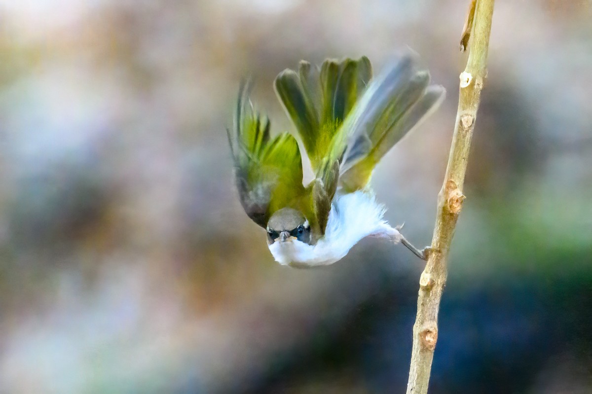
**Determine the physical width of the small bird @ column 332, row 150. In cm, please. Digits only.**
8.4

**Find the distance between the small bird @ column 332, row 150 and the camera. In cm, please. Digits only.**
22.8

